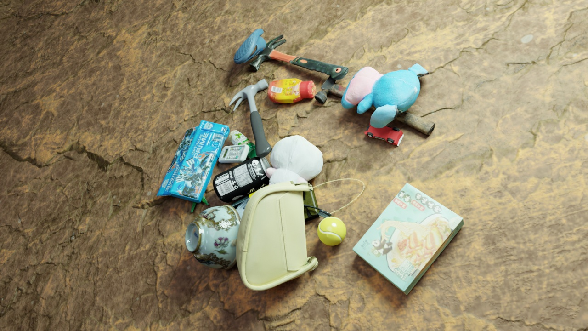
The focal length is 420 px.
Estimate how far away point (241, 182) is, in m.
1.065
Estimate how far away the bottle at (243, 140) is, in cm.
118.4
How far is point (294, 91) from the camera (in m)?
1.170
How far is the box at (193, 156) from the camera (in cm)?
121.6
